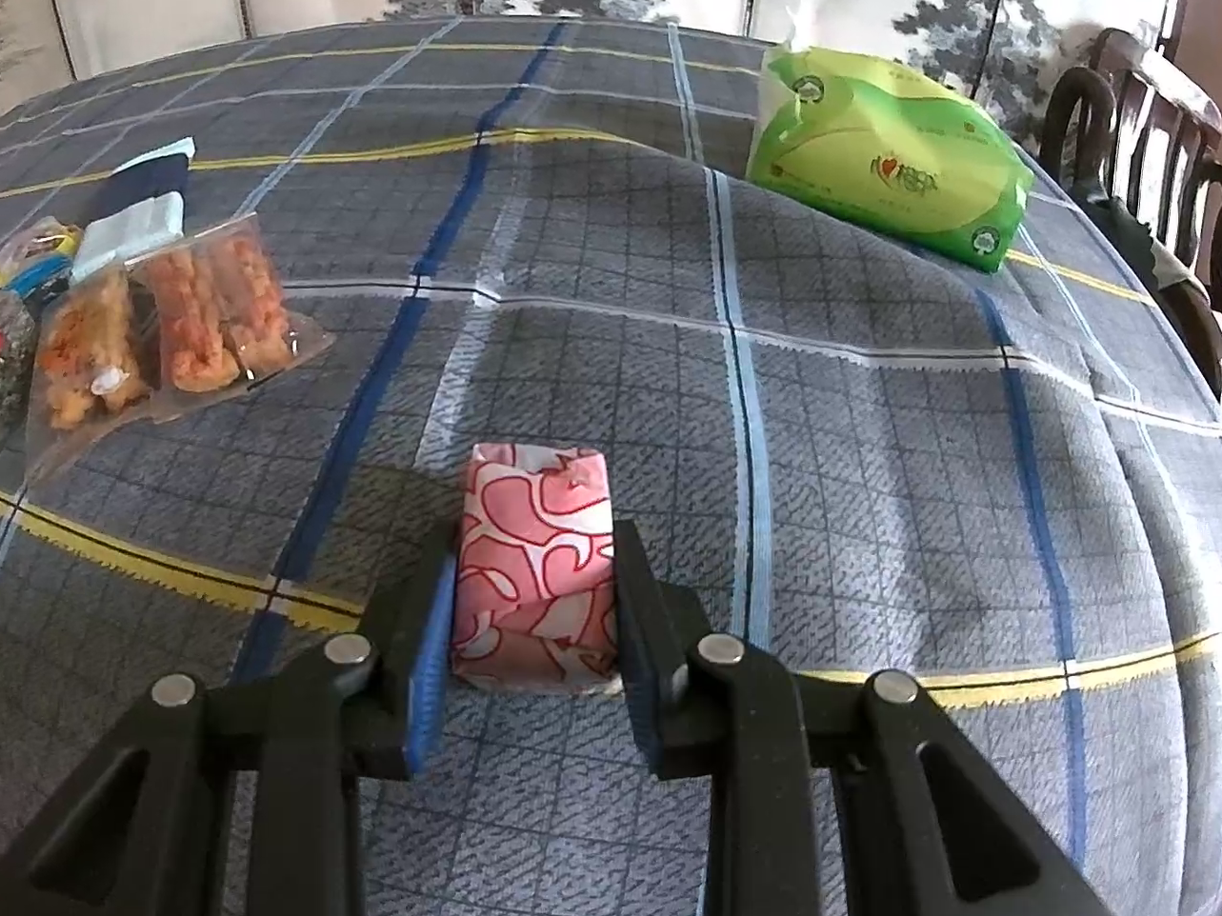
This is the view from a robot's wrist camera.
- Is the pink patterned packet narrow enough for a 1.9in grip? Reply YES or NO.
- YES
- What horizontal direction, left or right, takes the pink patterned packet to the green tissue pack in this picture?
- right
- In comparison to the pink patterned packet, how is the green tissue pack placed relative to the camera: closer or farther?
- farther
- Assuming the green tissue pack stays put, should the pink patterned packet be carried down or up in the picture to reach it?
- up
